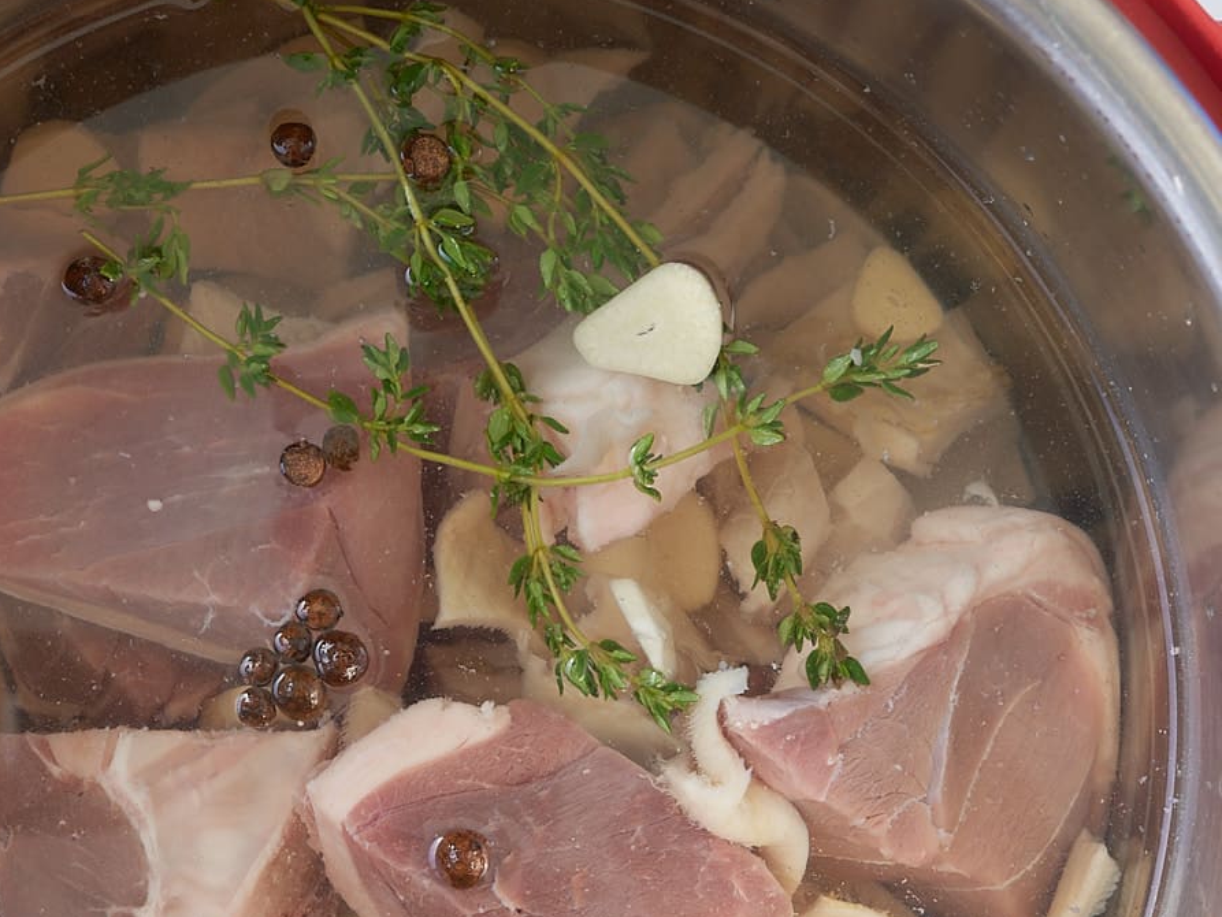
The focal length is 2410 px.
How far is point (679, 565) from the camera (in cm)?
31.4
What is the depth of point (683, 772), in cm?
31.1
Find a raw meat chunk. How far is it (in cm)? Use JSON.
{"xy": [178, 508], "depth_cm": 31.6}
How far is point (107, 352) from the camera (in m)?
0.318
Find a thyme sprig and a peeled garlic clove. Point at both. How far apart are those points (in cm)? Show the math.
Thyme sprig: pixel (449, 270), depth ≈ 30.6 cm
Peeled garlic clove: pixel (657, 326), depth ≈ 31.0 cm
Difference in the image plane ≈ 2.8 cm
Depth difference = 31.0 - 30.6 = 0.4 cm
Total distance = √(difference in the image plane² + depth difference²) = √(2.8² + 0.4²) = 2.8 cm
